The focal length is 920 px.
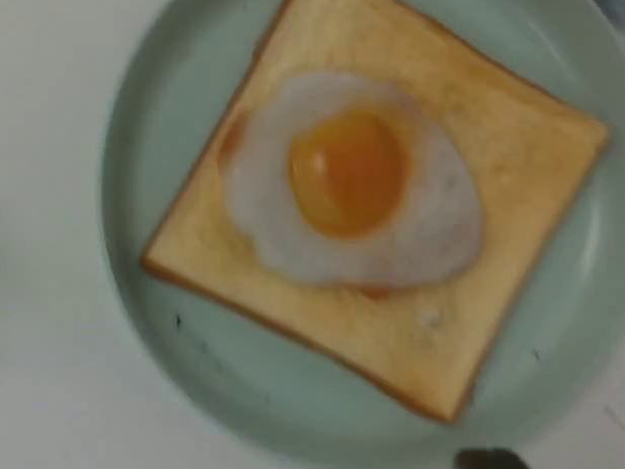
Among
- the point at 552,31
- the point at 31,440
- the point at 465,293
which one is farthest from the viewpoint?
the point at 552,31

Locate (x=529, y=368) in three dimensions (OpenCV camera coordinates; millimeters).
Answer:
(75, 47, 323)

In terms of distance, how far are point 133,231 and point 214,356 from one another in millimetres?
48

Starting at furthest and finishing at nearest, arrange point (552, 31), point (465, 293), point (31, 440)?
point (552, 31), point (465, 293), point (31, 440)

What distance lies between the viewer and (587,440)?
0.34 m

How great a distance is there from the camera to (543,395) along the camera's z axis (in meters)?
0.32

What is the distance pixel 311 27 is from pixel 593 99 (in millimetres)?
106

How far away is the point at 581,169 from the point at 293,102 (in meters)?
0.10

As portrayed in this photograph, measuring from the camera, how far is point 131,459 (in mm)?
285

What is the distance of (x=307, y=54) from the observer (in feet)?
0.92

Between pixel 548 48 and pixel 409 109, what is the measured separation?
0.07m

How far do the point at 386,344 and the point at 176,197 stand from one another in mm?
80

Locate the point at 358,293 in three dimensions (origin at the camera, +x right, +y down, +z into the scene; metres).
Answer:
(0.014, 0.018, 0.286)

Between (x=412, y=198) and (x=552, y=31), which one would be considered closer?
(x=412, y=198)

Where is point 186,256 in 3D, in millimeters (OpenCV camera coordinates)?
(-37, 7, 269)

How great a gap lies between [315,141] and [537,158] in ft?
0.25

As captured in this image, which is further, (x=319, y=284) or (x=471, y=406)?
(x=471, y=406)

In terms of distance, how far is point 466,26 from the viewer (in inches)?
12.52

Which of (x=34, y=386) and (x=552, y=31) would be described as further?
(x=552, y=31)

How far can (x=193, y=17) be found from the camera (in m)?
0.28

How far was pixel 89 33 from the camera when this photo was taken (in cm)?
28.4

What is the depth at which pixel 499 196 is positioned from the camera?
0.30 metres

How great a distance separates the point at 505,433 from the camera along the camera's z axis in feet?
1.05
